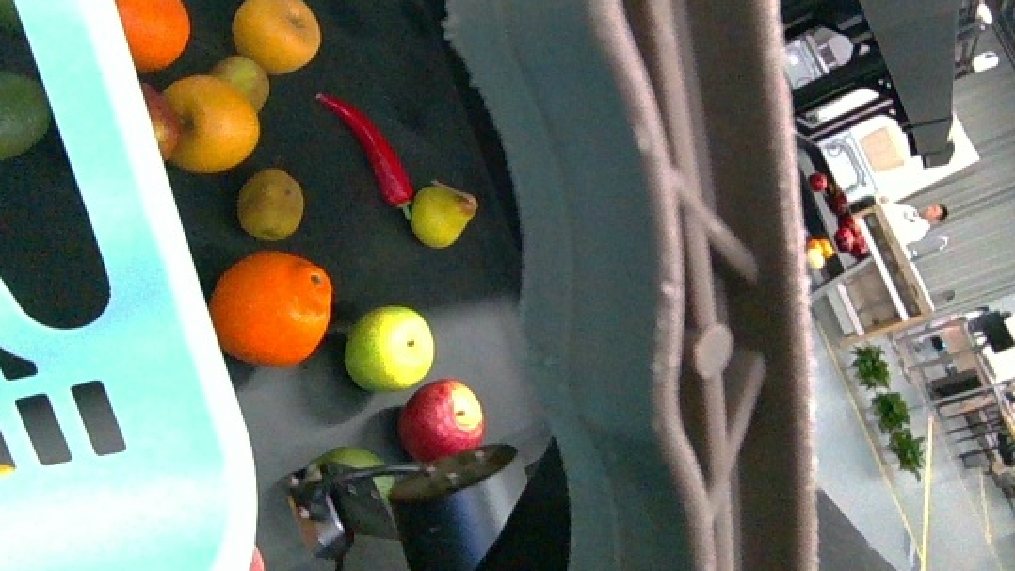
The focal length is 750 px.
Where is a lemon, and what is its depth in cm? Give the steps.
Position in the image: (268, 200)
Edges: (238, 204), (304, 204)
Apparent span = 304 - 238 = 66 px
True span ≈ 5.4 cm
Depth = focal length · true span / apparent span = 750 · 5.4 / 66 = 61.4 cm
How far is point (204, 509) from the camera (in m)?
0.206
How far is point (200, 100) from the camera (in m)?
0.592
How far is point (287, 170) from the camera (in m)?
0.736
